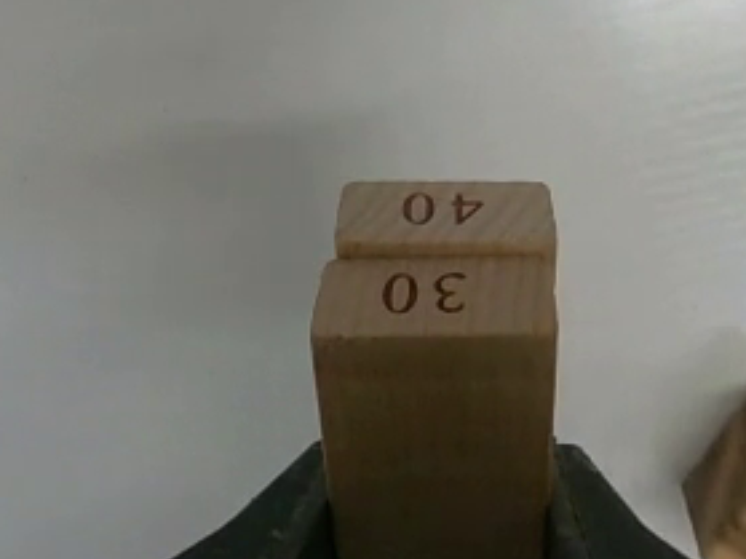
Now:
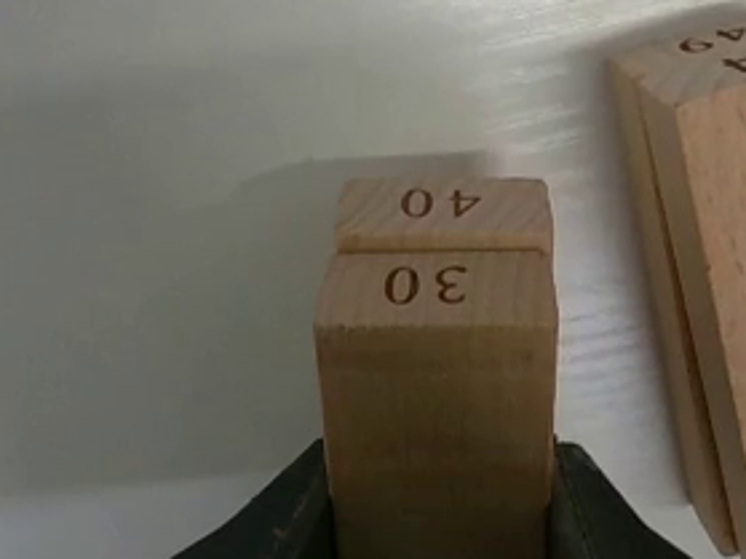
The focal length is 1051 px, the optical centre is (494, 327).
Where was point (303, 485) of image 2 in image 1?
on the gripper
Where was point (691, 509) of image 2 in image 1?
out of view
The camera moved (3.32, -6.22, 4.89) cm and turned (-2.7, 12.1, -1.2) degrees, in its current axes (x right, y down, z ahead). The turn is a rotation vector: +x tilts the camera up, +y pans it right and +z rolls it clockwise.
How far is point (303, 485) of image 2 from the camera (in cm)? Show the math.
Same point in image 1: it moves with the camera, so can't triangulate
Depth by eye: about 11.8 cm
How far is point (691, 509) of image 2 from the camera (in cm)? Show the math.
Same point in image 1: out of view, so can't triangulate
Depth by eye: about 16.7 cm
